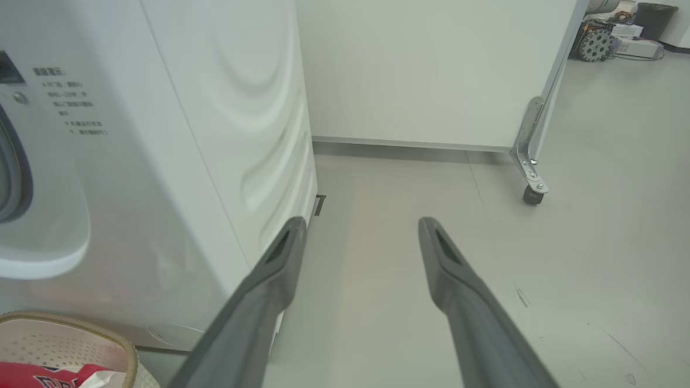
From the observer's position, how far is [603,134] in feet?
3.52

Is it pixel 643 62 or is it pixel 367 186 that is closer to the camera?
pixel 367 186

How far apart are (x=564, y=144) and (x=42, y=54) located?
1.29 metres

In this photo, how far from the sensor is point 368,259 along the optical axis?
636 millimetres

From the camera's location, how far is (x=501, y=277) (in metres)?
0.58

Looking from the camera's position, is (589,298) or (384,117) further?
(384,117)

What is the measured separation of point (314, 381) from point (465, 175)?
0.71m

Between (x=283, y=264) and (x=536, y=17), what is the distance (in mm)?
835

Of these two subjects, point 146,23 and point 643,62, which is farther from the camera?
point 643,62

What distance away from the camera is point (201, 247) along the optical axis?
0.27m

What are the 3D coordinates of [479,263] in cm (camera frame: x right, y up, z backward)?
(29.6, -15.2, -61.7)

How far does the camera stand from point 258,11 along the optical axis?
0.38 meters

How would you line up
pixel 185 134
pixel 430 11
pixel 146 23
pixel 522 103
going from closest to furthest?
pixel 146 23 → pixel 185 134 → pixel 430 11 → pixel 522 103

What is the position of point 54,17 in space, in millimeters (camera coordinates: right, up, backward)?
(-155, 94, -152)

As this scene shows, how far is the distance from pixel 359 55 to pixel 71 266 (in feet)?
2.28

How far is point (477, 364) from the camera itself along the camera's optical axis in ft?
0.19

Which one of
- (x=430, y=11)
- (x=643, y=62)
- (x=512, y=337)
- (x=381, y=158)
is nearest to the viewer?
(x=512, y=337)

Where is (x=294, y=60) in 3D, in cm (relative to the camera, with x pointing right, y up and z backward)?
(-9.5, 24.6, -55.3)

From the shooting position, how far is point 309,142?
27.85 inches

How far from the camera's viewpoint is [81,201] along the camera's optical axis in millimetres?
244

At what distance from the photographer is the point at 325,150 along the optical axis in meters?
1.02

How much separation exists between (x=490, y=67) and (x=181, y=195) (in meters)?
0.76

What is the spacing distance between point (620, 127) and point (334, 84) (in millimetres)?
1173
